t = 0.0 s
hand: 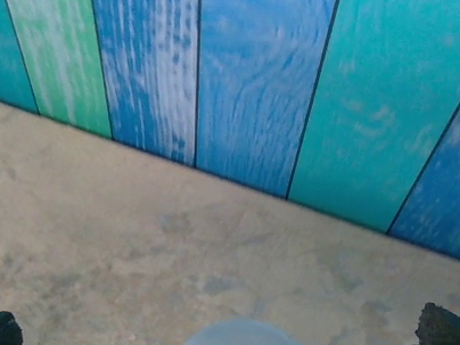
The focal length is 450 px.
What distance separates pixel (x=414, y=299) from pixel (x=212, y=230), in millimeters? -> 167 mm
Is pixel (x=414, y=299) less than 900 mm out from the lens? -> yes
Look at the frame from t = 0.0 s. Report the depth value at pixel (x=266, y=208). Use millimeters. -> 396 mm
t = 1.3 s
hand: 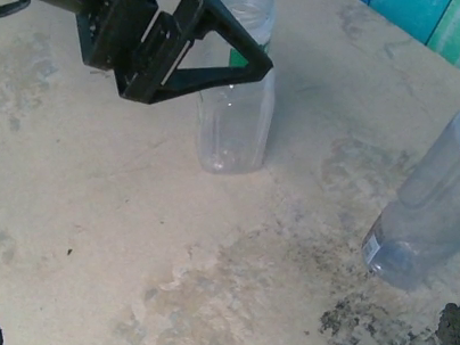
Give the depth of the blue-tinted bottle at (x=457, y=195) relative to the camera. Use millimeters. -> 250 mm
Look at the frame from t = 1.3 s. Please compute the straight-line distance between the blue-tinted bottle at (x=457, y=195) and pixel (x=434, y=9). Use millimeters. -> 356 mm
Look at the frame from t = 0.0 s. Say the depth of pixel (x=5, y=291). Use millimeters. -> 330 mm
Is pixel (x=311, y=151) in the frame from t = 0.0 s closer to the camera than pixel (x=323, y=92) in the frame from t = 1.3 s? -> yes
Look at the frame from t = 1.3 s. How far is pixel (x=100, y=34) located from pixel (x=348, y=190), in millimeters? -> 265 mm
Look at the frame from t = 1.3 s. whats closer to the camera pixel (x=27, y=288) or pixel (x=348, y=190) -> pixel (x=27, y=288)
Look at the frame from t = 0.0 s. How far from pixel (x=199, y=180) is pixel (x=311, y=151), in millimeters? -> 105 mm
